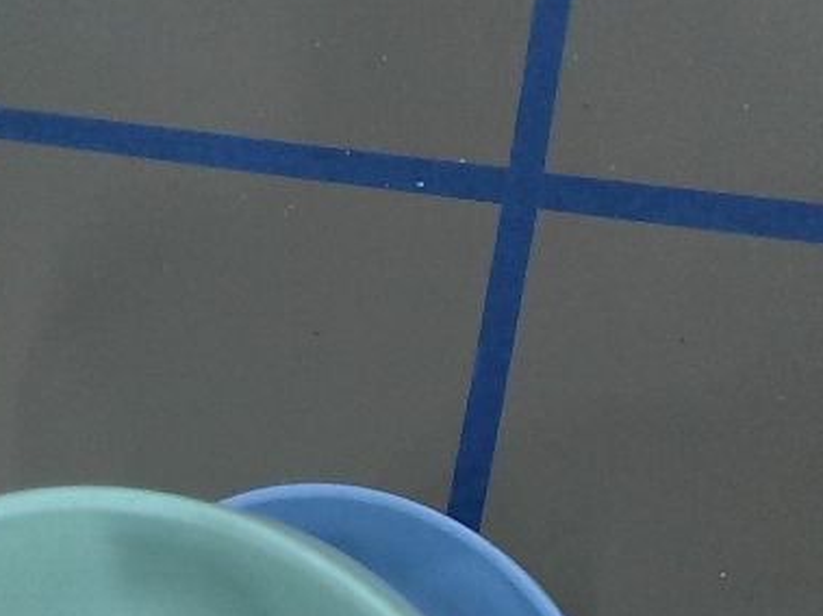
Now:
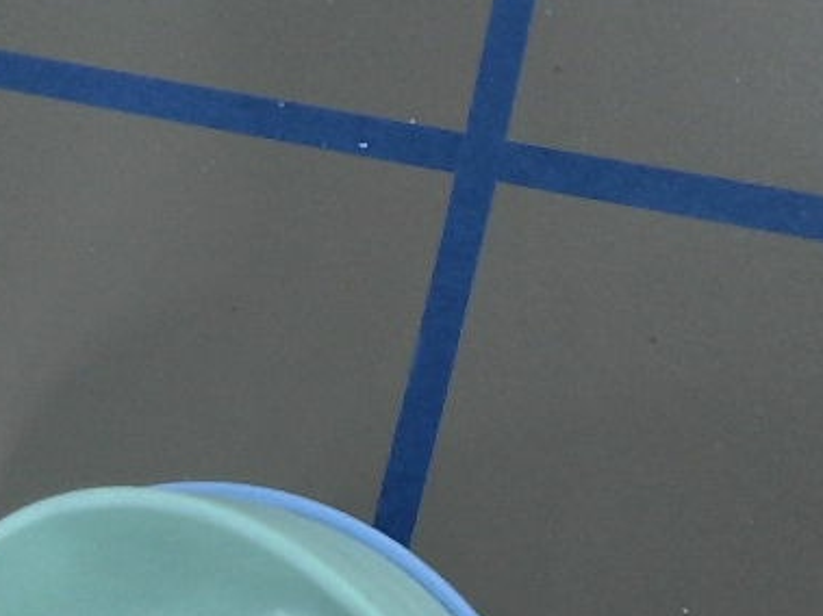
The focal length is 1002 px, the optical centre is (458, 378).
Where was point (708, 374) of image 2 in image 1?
[733, 367]
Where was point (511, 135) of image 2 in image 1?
[549, 168]
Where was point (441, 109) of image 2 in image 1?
[487, 149]
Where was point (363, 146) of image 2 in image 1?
[420, 185]
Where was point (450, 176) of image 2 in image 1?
[498, 207]
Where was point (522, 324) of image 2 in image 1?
[567, 332]
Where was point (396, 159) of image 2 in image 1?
[450, 194]
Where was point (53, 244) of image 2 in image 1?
[161, 284]
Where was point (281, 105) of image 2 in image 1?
[348, 153]
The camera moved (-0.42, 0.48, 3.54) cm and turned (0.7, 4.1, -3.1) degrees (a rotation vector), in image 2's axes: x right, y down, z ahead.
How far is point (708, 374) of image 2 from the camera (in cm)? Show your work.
In image 1: (733, 367)
Lens distortion: small
Corrected for the turn = (733, 367) rotated by (-0.7, -4.1, 3.1) degrees = (657, 392)
Shift in x = 657 − 708 = -51 px
Pixels from centre = 657 − 458 = 199 px
Depth = (focal length × move right − pixels from centre × move ahead) / shift = (1002 × (-0.42) − 199 × 3.54) / (-51) = (-420.84 − 704.46) / (-51) = -1125.3 / (-51) = 22.1 cm
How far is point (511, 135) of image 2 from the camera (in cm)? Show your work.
In image 1: (549, 168)
Lens distortion: small
Corrected for the turn = (549, 168) rotated by (-0.7, -4.1, 3.1) degrees = (488, 185)
Shift in y = 185 − 135 = 50 px
Pixels from centre = 185 − 378 = -193 px
Depth = (focal length × move down − pixels from centre × move ahead) / shift = (1002 × 0.48 − (-193) × 3.54) / 50 = (480.96 − (-683.22)) / 50 = 1164.18 / 50 = 23.3 cm
